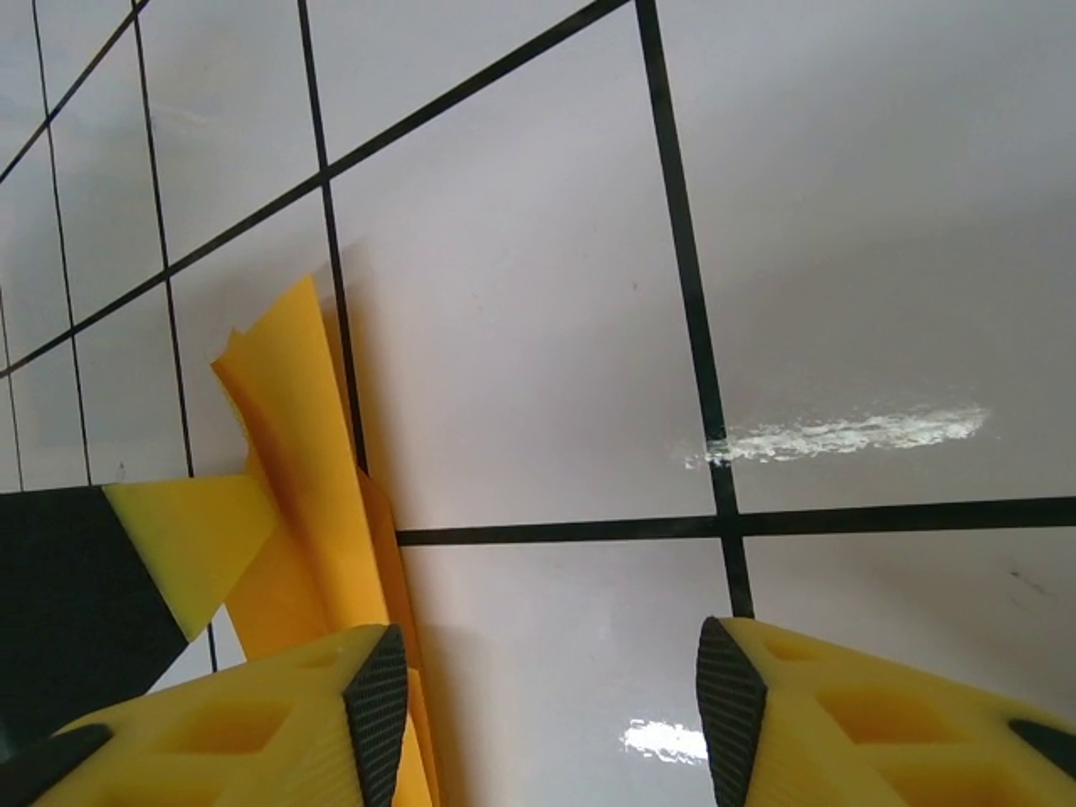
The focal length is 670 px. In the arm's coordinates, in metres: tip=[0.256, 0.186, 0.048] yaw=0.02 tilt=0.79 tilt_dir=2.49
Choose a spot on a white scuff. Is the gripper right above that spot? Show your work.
White scuff: pixel (913, 429)
Where the gripper would land: (681, 591)
Offset right in the image ≈ 0.039 m
Offset up in the image ≈ 0.030 m
Image right, in the arm's axes = (cos(yaw), sin(yaw)) = (cos(0.02), sin(0.02)) = (1.000, 0.020)
Image up, in the arm's axes = (-sin(yaw), cos(yaw)) = (-0.020, 1.000)
Move = offset right · image right + offset up · image up = 0.039 · (1.000, 0.020) + 0.030 · (-0.020, 1.000) = (0.038, 0.031) m
New position = tip + move = (0.256, 0.186) + (0.038, 0.031) = (0.294, 0.217) m
Distance to move = √(0.038² + 0.031²) = 0.049 m
Lined up (within 0.02 m)? 0.049 ≥ 0.02, so no
